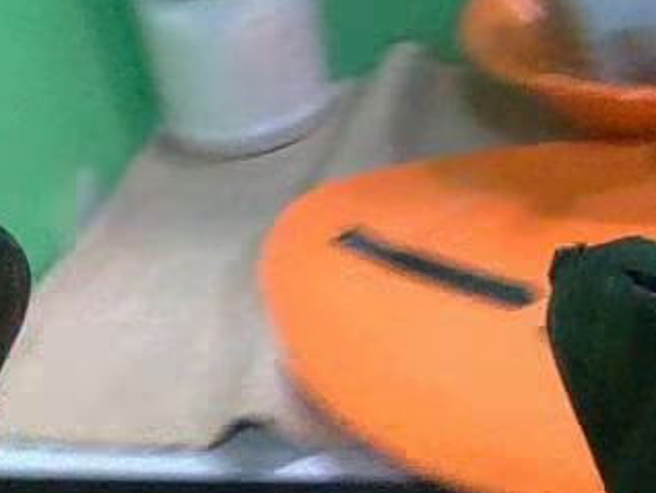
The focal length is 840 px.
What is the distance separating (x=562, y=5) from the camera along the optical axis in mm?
446

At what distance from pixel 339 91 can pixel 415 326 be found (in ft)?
0.809

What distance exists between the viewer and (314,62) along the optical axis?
50.3cm

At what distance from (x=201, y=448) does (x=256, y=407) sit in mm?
26

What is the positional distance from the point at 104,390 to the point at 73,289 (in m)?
0.078

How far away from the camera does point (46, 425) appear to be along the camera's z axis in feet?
1.099

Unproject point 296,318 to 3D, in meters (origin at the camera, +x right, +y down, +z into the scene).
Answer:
(-0.014, 0.029, 0.349)

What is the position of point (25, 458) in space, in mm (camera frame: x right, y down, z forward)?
(-118, 84, 322)

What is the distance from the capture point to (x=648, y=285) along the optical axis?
0.282ft

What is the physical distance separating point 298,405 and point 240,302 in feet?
0.243

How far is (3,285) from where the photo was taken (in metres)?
0.093

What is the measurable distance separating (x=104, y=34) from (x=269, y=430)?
268mm

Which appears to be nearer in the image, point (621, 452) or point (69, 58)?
point (621, 452)

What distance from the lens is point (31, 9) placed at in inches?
16.05

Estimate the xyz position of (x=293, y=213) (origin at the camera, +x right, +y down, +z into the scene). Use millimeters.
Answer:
(-17, -16, 405)

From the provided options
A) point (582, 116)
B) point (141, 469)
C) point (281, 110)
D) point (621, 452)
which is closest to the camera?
point (621, 452)

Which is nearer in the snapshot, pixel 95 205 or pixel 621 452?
pixel 621 452

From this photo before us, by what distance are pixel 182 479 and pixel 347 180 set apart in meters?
0.181

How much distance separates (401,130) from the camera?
487mm

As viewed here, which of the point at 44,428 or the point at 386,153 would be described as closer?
the point at 44,428

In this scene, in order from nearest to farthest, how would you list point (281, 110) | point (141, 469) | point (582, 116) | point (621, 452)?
point (621, 452) < point (141, 469) < point (582, 116) < point (281, 110)

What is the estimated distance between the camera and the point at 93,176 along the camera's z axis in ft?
1.505

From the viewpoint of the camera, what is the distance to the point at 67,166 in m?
0.433
